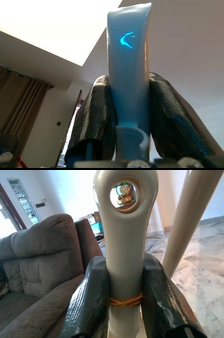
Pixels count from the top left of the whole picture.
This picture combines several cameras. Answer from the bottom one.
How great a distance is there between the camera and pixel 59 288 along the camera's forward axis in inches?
32.41

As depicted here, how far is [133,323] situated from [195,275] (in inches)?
55.76

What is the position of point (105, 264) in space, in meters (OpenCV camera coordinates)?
(-0.004, 0.005, 0.077)

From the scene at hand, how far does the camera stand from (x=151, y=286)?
0.066 metres

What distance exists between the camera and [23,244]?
3.339ft

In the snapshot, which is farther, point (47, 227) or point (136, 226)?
point (47, 227)

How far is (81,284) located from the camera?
0.068 m

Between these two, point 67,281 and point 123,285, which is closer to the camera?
point 123,285

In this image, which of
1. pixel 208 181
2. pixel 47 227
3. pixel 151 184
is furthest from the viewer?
pixel 47 227

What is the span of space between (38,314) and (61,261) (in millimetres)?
302

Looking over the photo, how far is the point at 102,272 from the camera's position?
0.071m

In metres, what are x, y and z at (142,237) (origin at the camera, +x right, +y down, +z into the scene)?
(0.014, -0.008, 0.068)

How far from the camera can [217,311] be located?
93.5cm

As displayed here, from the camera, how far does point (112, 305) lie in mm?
82

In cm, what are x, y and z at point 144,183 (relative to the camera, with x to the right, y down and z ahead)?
(1.3, -3.0, 6.0)

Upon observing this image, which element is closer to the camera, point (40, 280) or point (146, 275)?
point (146, 275)

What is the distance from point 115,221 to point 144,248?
2.2 cm

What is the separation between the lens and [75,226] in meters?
0.926

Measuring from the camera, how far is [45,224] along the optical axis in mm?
855

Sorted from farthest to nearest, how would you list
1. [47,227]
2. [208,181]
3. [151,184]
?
[47,227] > [208,181] > [151,184]

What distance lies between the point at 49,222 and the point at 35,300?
0.555 m
